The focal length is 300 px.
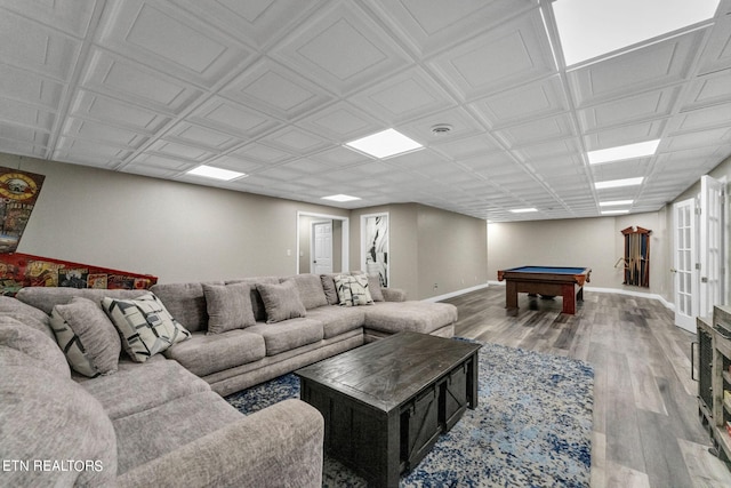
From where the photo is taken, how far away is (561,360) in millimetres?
3275

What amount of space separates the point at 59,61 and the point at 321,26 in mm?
1661

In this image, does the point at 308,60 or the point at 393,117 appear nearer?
the point at 308,60

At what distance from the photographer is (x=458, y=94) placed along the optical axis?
2164mm

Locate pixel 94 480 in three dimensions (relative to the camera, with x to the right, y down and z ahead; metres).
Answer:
(-0.61, 0.53, 0.67)

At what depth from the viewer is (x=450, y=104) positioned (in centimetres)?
231

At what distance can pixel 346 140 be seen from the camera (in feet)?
9.89

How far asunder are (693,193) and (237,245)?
8.03 metres

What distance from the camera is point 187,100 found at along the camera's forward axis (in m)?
2.26

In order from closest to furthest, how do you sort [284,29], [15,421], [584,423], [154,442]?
[15,421] → [154,442] → [284,29] → [584,423]

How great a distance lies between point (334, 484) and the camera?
5.12ft

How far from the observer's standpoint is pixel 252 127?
273cm

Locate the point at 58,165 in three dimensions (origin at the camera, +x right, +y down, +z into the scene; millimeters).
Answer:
(-3872, -995, 3750)

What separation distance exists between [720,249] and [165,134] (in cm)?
661

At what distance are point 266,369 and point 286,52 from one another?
7.96 feet

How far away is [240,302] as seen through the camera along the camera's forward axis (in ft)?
9.49

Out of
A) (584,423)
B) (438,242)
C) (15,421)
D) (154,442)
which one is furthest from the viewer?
(438,242)

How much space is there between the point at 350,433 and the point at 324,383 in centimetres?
30

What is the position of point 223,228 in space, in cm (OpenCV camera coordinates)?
(-253, -28, 528)

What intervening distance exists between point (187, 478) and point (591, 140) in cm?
391

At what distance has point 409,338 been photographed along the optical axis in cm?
258

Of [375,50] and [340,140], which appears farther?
[340,140]

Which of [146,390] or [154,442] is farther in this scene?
[146,390]
